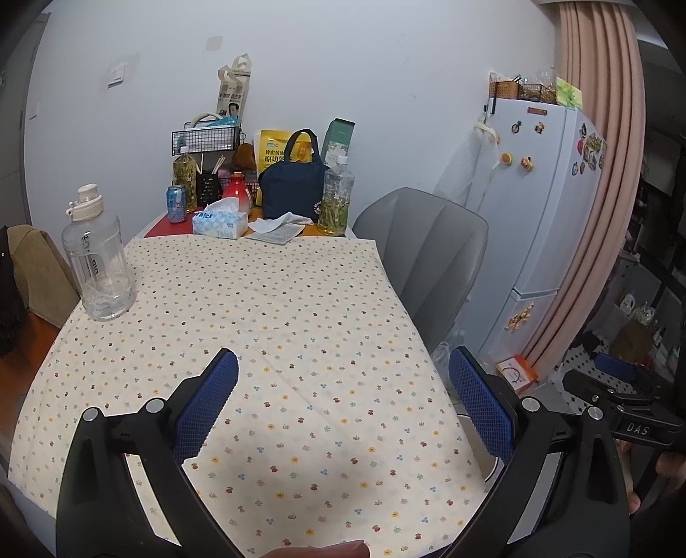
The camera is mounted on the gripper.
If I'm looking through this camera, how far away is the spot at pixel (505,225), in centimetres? 103.6 centimetres.
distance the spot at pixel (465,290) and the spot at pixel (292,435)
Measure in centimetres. 56.4 centimetres.
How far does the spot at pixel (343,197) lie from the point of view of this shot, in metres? 0.727 metres.
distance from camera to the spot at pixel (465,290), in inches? 25.7 inches.
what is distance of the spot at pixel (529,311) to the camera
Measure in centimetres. 107.5 centimetres.
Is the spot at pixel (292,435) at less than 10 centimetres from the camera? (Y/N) N.
